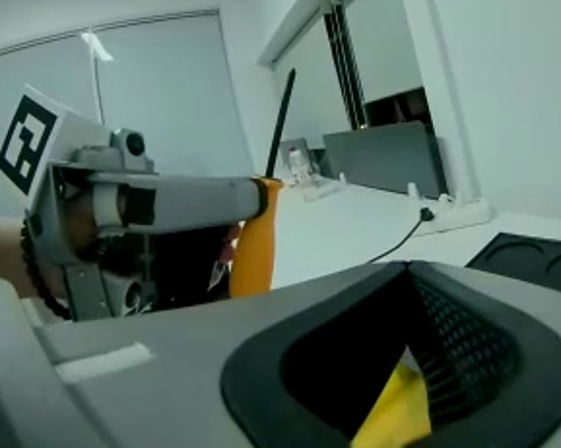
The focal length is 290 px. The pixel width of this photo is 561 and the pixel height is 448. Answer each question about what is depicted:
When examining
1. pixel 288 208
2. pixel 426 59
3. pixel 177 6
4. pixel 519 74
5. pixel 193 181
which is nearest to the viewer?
pixel 193 181

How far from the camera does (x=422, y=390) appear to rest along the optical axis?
320 mm

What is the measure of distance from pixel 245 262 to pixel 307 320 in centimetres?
12.8

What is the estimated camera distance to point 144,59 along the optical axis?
98.50 inches

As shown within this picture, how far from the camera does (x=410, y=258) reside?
1.923 feet

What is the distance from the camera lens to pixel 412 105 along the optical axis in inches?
41.90

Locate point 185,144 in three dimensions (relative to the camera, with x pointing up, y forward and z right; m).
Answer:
(0.656, 2.718, -0.871)

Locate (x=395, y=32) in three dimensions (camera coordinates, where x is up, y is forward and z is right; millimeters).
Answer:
(784, 972, 428)

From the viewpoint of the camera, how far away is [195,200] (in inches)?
6.72

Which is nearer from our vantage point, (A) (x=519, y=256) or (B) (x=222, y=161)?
(A) (x=519, y=256)

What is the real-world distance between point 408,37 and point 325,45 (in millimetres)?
712

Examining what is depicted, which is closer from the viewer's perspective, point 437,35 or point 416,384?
point 416,384

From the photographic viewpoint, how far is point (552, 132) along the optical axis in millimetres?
414

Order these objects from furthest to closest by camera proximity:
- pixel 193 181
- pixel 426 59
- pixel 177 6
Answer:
pixel 177 6, pixel 426 59, pixel 193 181

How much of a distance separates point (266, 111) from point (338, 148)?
1.618 metres

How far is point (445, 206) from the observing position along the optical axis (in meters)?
0.637

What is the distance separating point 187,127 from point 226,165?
19.16 inches

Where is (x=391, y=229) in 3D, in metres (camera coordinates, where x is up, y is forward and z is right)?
(-0.025, 0.744, 0.277)

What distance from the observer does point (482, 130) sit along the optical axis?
59.8cm

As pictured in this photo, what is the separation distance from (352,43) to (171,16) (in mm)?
2044

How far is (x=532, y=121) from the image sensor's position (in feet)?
1.466

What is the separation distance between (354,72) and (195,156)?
1.791m
